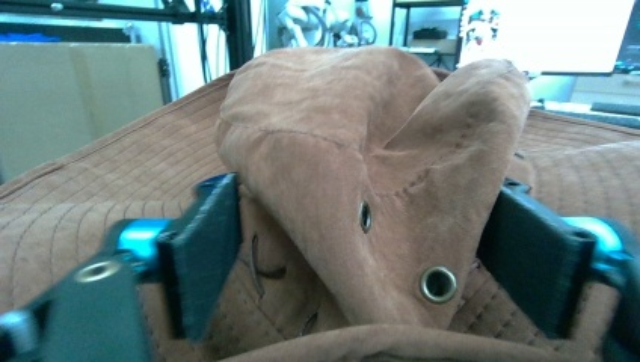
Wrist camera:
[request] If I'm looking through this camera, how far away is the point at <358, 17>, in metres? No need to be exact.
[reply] 3.32 metres
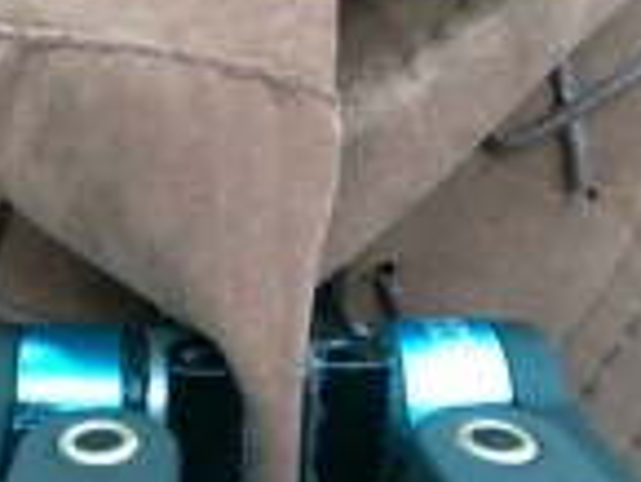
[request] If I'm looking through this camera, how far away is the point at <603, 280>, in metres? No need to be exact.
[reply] 0.16 metres
